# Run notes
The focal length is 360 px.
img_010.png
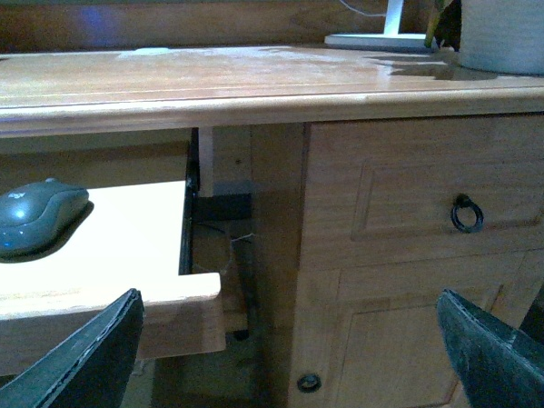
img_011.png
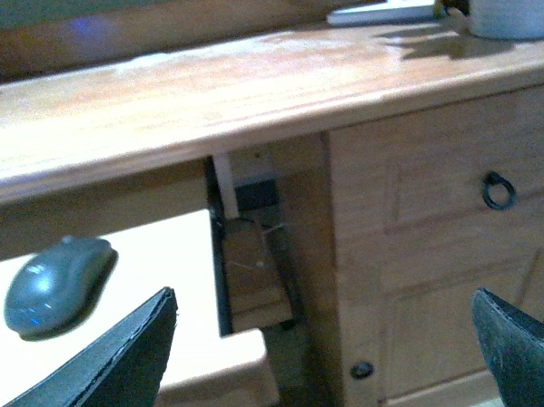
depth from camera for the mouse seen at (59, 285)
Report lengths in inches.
9.5
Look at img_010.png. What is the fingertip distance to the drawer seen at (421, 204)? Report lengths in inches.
14.9
